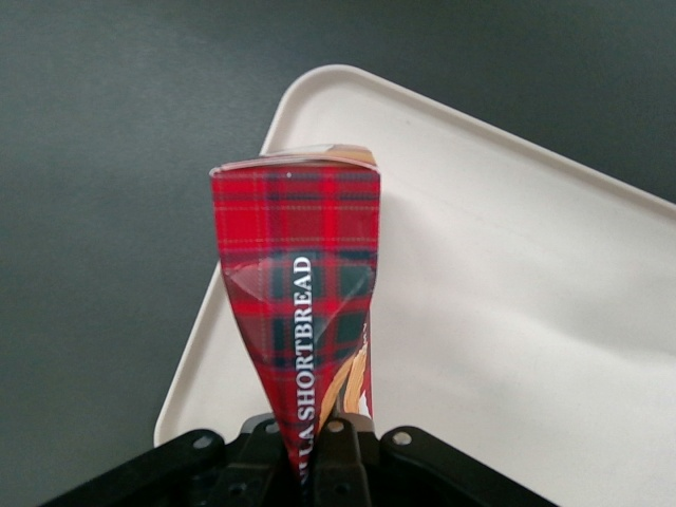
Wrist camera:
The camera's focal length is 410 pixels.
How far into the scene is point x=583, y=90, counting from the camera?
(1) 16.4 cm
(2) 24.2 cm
(2)
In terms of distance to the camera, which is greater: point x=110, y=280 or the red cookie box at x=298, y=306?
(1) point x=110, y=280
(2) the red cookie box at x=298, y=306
(1)
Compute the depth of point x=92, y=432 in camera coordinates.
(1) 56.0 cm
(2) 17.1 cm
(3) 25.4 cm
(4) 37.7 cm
(3)
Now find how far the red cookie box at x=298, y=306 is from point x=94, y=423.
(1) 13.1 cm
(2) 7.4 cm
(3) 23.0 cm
(3)
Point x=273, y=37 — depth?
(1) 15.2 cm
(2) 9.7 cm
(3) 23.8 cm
(3)
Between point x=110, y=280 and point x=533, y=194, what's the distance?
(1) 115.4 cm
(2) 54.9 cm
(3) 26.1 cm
(3)
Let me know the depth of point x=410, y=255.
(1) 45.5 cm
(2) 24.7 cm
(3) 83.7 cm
(2)
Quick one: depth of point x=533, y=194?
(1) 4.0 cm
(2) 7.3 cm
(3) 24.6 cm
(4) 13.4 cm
(3)
